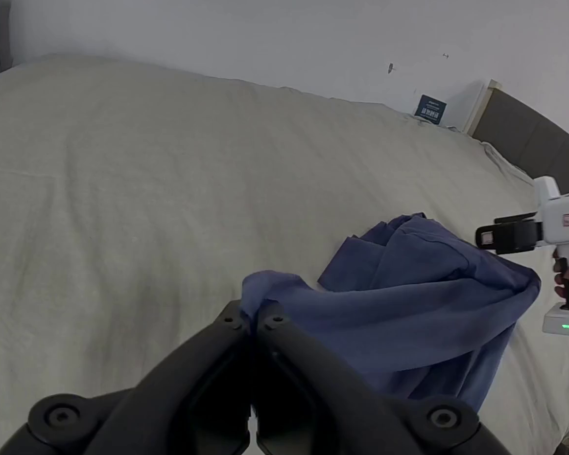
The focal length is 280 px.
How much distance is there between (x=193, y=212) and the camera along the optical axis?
0.32m

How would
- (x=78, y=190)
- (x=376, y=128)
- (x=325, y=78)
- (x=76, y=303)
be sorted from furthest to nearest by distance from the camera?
(x=325, y=78), (x=376, y=128), (x=78, y=190), (x=76, y=303)

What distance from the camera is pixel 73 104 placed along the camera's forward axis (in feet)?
1.36

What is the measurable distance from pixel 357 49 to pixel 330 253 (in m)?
0.92

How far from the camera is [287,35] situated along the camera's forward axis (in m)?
0.82

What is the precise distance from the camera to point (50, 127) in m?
0.34

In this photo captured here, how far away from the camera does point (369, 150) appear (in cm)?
62.8

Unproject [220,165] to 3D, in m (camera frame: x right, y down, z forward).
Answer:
(-0.097, -0.094, 0.409)

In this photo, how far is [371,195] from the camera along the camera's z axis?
47.6 centimetres

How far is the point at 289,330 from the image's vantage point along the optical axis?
0.297 feet

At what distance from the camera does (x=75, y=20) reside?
0.59 metres

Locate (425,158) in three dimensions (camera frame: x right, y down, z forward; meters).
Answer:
(0.398, -0.177, 0.703)

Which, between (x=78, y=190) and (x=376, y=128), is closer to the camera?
(x=78, y=190)

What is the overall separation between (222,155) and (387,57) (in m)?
0.92

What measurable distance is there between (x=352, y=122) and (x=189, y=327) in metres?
0.73

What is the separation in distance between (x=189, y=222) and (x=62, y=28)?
3.317 ft

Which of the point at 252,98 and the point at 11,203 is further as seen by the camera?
the point at 252,98

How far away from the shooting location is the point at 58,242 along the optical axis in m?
0.23

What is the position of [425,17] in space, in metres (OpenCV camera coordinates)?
(0.618, -0.822, 0.825)

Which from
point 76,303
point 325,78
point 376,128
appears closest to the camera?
point 76,303

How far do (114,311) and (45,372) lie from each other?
0.280 ft

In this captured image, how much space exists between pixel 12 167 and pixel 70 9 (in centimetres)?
82.2

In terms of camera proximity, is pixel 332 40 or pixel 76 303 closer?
pixel 76 303
